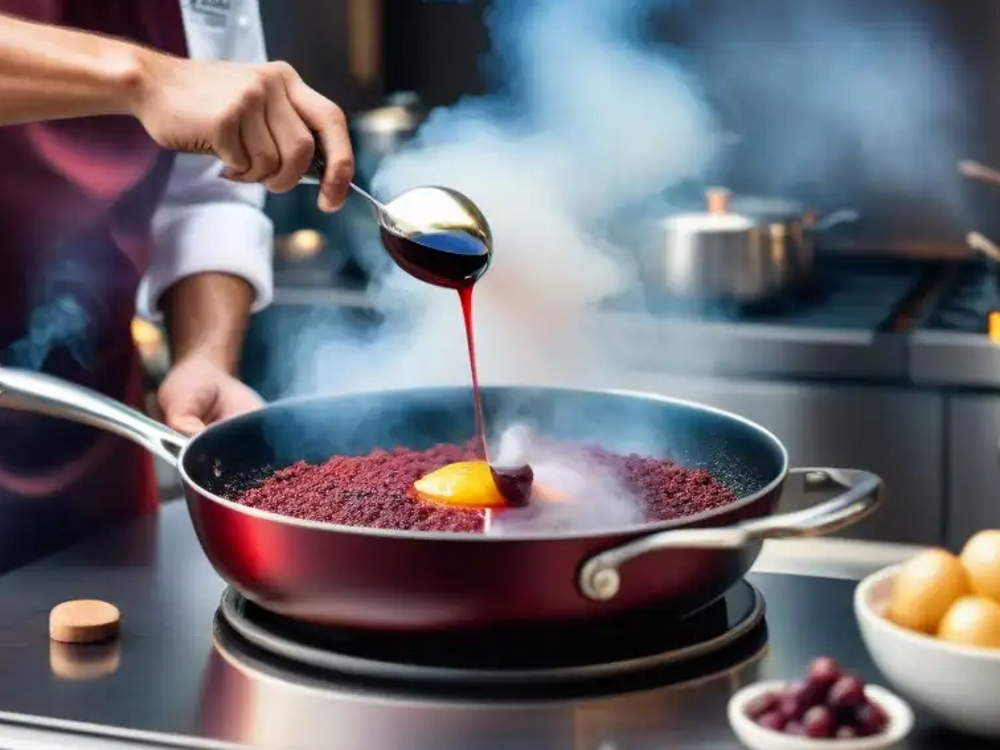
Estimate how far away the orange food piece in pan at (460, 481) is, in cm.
132.7
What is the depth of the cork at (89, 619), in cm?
121.1
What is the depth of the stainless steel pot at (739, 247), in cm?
271.5
